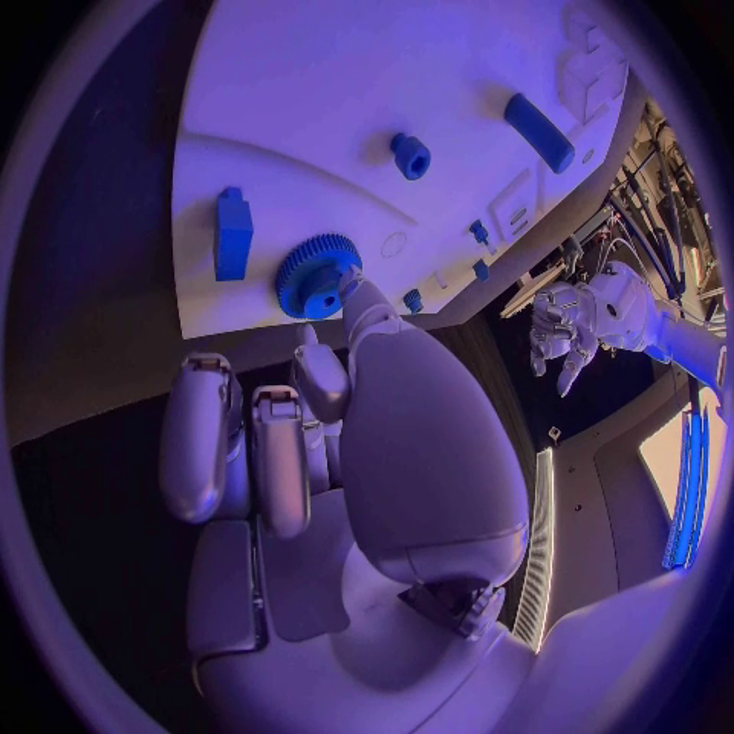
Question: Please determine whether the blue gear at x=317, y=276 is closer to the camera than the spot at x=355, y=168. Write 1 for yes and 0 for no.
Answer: 0

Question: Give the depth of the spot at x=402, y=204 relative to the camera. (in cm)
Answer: 10.7 centimeters

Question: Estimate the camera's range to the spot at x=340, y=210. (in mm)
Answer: 101 millimeters

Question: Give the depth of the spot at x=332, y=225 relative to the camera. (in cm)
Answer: 10.8 centimeters

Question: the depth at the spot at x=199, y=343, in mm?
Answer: 130 millimeters

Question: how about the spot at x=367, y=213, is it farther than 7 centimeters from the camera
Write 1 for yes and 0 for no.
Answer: 1

